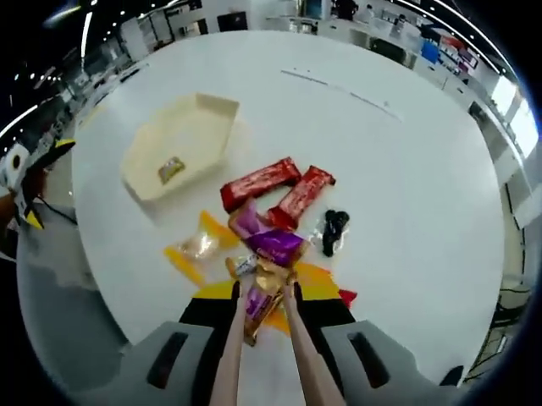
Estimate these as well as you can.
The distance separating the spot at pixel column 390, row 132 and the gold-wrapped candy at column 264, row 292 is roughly 0.318 m.
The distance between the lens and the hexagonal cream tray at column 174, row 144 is 0.255 m.
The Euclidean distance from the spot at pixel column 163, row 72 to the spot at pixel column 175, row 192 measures 0.659 m.
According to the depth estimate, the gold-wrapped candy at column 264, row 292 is 0.145 m from the camera.
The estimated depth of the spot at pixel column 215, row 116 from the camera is 0.272 m.
